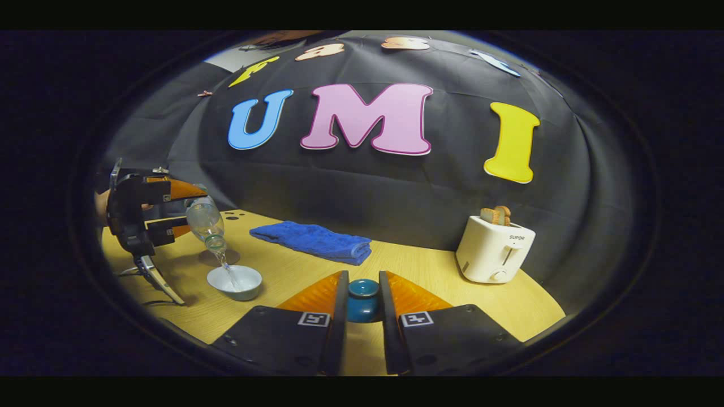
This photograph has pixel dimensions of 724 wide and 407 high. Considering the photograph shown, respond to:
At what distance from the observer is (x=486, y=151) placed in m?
0.36

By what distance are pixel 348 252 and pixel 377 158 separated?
28.9 cm

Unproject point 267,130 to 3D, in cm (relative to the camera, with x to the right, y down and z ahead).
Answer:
(-34.4, -35.6, 46.4)

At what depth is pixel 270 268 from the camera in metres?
0.28

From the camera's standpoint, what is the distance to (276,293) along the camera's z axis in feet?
0.70

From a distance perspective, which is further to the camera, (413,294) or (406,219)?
(406,219)

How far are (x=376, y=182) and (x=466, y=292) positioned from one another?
39.2cm

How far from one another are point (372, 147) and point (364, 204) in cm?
18.9

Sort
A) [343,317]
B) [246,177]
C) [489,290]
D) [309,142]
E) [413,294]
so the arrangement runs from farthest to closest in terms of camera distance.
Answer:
[246,177], [309,142], [489,290], [413,294], [343,317]

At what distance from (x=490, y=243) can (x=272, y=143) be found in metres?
0.72

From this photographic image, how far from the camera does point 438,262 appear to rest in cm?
40.8

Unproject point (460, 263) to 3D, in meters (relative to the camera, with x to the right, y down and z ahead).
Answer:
(0.260, 0.140, 0.380)

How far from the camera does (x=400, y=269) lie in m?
0.36

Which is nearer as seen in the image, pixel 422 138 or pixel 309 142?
pixel 422 138

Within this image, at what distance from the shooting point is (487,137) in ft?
1.11

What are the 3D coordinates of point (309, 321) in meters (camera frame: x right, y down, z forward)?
(-0.025, 0.055, 0.061)

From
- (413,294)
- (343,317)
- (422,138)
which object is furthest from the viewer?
(422,138)

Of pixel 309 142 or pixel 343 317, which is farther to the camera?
pixel 309 142

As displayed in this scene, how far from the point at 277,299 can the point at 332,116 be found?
20.66 inches

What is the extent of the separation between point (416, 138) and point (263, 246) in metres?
0.51

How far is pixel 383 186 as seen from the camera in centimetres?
46.9

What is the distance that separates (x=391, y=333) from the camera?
0.198 ft

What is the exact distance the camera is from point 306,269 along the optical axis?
0.31m
